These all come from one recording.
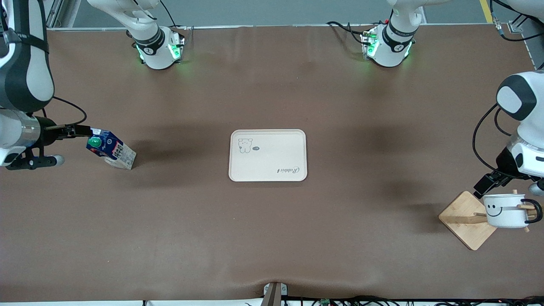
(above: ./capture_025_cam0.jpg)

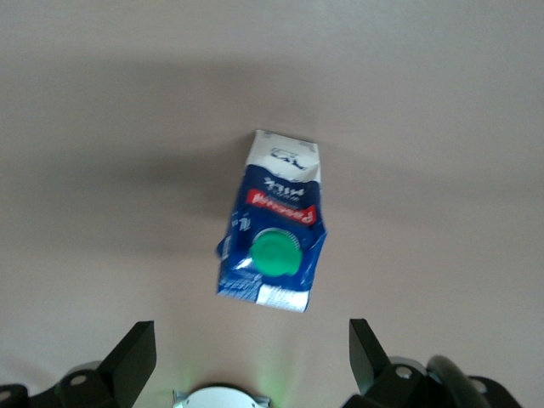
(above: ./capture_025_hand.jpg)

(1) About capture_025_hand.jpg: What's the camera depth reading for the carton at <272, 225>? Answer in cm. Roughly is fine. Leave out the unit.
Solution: 24
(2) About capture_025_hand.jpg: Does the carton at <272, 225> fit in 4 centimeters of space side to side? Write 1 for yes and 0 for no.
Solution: 0
